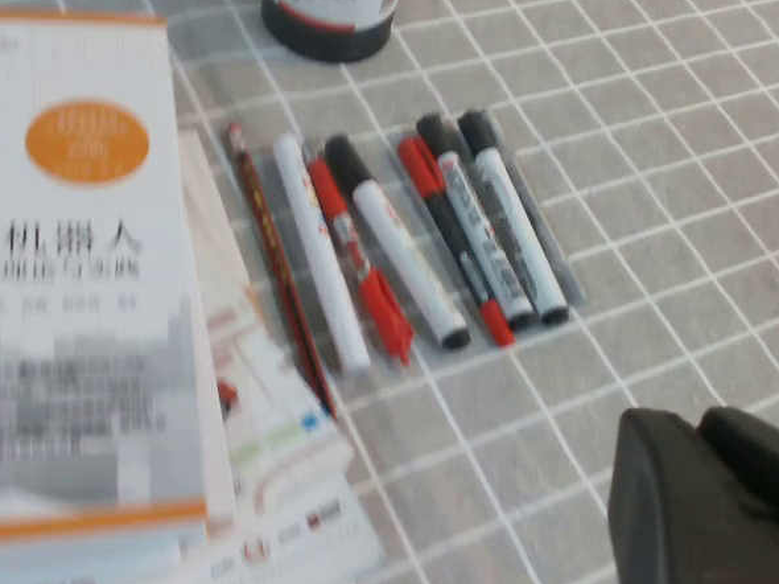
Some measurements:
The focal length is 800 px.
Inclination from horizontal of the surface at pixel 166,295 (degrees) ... 3
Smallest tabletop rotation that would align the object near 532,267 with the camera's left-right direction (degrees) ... 73
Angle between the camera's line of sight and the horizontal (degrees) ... 57
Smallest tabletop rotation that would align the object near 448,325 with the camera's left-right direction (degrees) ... 60
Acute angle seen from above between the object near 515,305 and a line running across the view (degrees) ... 69
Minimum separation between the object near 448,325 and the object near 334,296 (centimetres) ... 1.4
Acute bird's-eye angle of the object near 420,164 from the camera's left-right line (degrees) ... 66
